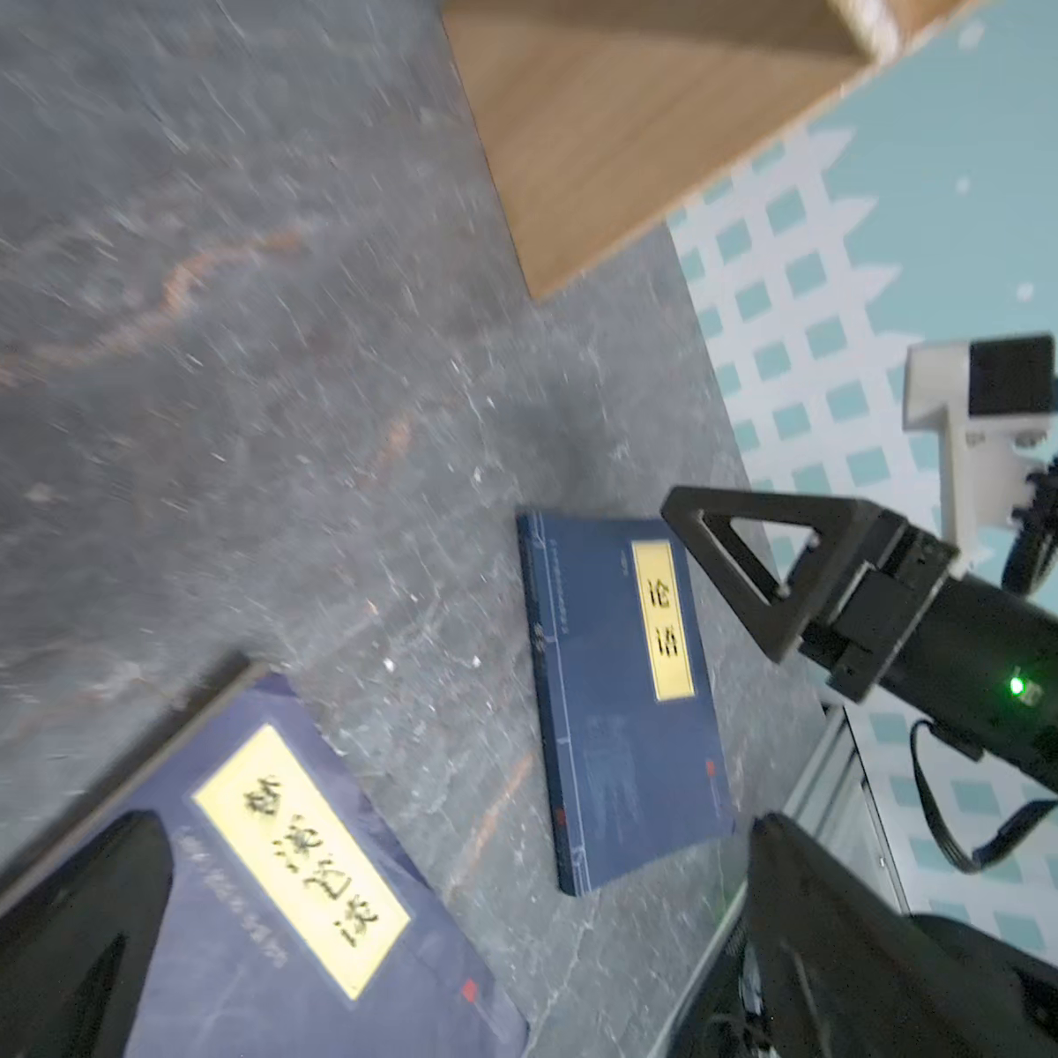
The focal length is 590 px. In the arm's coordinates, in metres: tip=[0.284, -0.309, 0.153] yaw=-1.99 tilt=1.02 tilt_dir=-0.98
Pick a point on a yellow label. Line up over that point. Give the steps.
Yellow label: at (262, 802)
Going straight down, the gripper lands at: (176, 800)
Gap right in the image ≈ 0.029 m
Gap up in the image ≈ -0.003 m
Image right, in the arm's axes = (cos(yaw), sin(yaw)) = (cos(-1.99), sin(-1.99)) = (-0.407, -0.913)
Image up, in the arm's axes = (-sin(yaw), cos(yaw)) = (0.913, -0.407)
Move = gap right × image right + gap up × image up = 0.029 × (-0.407, -0.913) + (-0.003) × (0.913, -0.407) = (-0.015, -0.025) m
Target = tip + move = (0.284, -0.309) + (-0.015, -0.025) = (0.269, -0.334) m
Distance to move = √((-0.015)² + (-0.025)²) = 0.029 m
Lined up to begin with (within 0.02 m)? 0.029 ≥ 0.02, so no
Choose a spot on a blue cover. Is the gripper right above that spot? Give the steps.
Blue cover: at (638, 784)
Going straight down, the gripper lands at: (176, 800)
Gap right in the image ≈ 0.253 m
Gap up in the image ≈ -0.008 m (as if seen from straight overhead; perspective puts the point's pixel above the landing spot)
Image right, in the arm's axes = (cos(yaw), sin(yaw)) = (cos(-1.99), sin(-1.99)) = (-0.407, -0.913)
Image up, in the arm's axes = (-sin(yaw), cos(yaw)) = (0.913, -0.407)
Move = gap right × image right + gap up × image up = 0.253 × (-0.407, -0.913) + (-0.008) × (0.913, -0.407) = (-0.110, -0.228) m
Target = tip + move = (0.284, -0.309) + (-0.110, -0.228) = (0.174, -0.537) m
Distance to move = √((-0.110)² + (-0.228)²) = 0.253 m
Lined up (within 0.02 m)? 0.253 ≥ 0.02, so no
